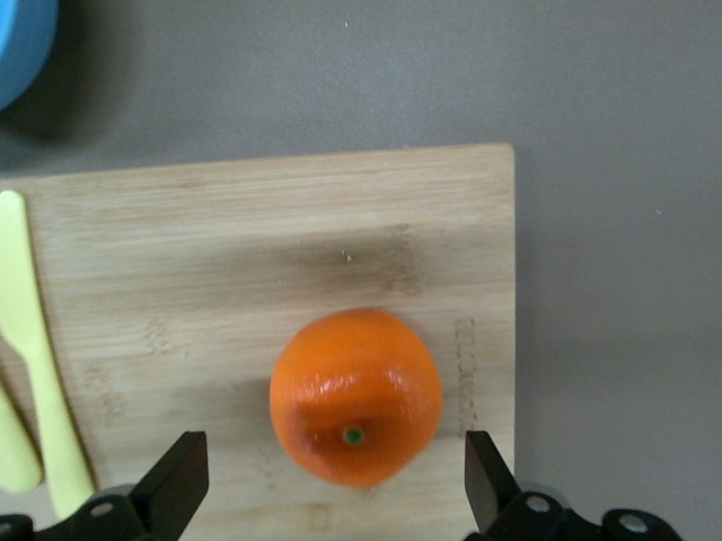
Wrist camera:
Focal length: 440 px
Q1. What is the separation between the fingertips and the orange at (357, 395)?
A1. approximately 2 centimetres

